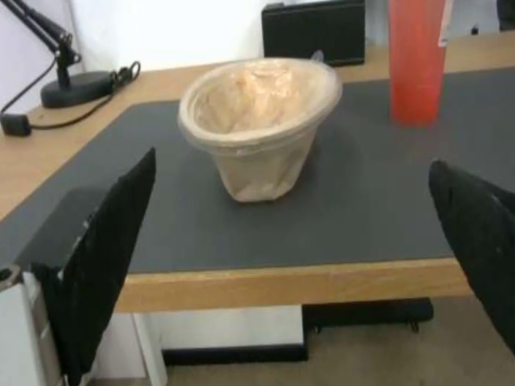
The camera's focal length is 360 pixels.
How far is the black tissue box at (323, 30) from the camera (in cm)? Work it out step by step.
Real span ≈ 19.7 cm
Edge pixels: (262, 30), (364, 30)
Apparent span = 364 - 262 = 102 px
Distance from the camera = focal length · real span / apparent span = 360 · 19.7 / 102 = 69.5 cm
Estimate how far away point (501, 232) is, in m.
0.09
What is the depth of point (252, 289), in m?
0.27
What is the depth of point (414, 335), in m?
1.22
